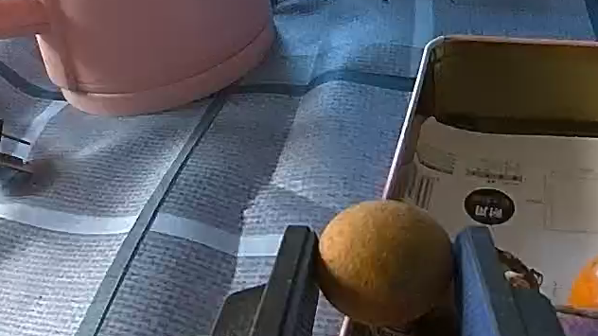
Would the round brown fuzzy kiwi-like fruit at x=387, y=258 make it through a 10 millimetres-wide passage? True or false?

False.

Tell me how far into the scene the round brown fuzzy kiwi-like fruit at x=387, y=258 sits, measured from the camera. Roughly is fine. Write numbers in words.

One hundred five millimetres.

